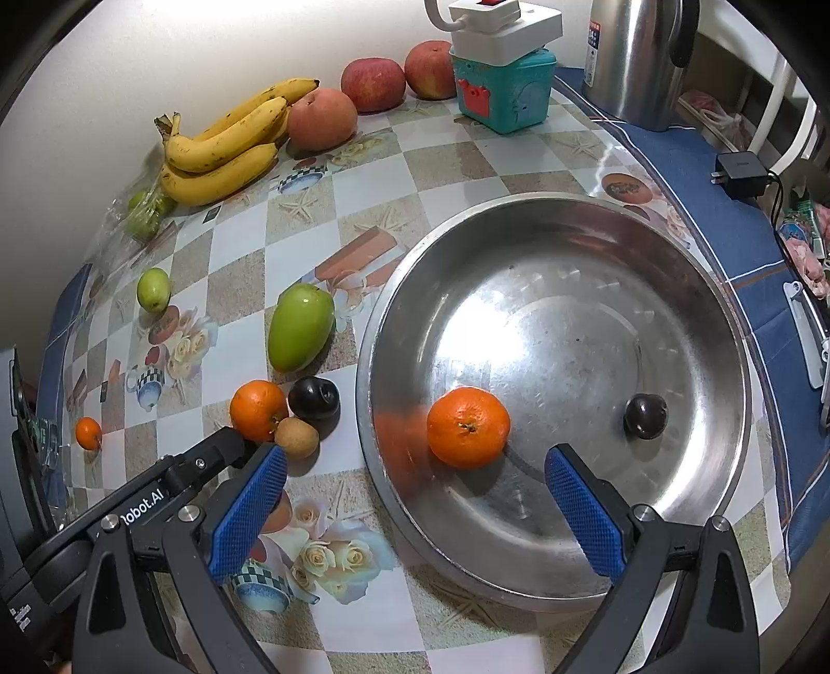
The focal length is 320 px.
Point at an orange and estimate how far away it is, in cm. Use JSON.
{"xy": [468, 424], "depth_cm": 13.7}
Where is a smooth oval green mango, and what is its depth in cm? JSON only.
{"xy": [304, 314], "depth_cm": 17.2}
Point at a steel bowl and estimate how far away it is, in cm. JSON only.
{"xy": [560, 305], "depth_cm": 18.2}
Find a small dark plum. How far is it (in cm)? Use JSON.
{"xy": [647, 412], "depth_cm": 13.4}
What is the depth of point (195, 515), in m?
0.063
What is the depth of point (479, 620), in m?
0.131
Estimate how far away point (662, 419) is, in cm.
13.1
